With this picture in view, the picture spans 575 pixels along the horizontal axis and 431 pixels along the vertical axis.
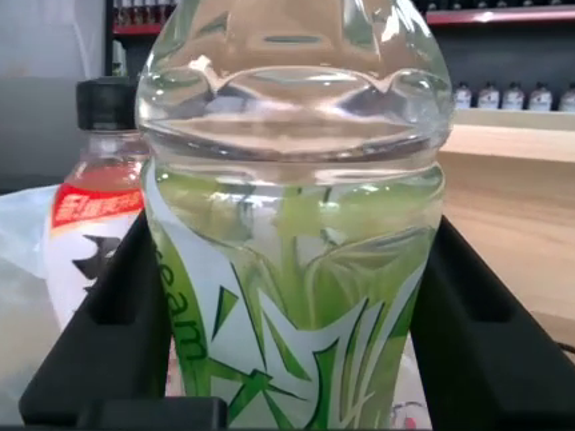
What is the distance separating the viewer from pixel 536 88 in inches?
65.00

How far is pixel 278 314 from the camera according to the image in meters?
0.083

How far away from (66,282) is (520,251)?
38.3 centimetres

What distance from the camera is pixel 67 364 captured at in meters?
0.069

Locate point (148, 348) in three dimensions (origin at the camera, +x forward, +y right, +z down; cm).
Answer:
(7.6, -2.5, 2.4)

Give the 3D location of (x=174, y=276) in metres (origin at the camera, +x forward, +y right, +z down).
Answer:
(0.085, -0.023, 0.012)

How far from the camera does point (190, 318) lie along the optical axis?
8.8 cm

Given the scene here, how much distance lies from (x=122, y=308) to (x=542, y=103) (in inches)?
72.74

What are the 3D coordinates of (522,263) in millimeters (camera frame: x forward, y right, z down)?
(406, 211, 43)

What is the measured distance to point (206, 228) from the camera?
0.079 meters

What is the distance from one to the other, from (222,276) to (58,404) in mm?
33

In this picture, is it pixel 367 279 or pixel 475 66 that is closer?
pixel 367 279

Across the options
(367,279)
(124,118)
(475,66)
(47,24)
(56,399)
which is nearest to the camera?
(56,399)

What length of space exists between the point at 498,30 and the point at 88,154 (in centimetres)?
179.3

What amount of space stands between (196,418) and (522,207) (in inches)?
15.57

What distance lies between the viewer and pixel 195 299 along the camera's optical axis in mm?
85

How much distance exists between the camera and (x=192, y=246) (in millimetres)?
80

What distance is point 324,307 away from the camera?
0.271 feet

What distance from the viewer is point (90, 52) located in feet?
1.208

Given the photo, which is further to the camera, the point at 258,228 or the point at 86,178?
the point at 86,178

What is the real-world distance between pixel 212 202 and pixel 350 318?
35 millimetres

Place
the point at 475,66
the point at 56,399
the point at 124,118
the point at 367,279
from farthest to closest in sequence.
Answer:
1. the point at 475,66
2. the point at 124,118
3. the point at 367,279
4. the point at 56,399

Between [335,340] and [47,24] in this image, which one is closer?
[335,340]
